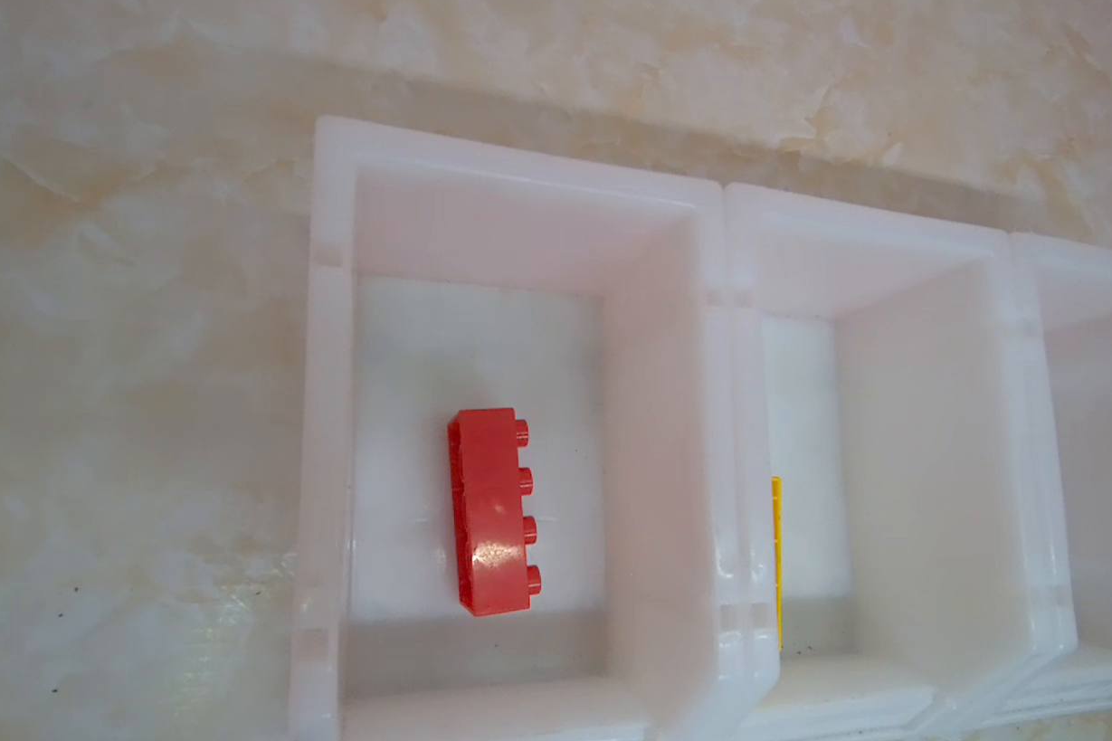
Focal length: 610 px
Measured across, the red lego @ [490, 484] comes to 2 cm.
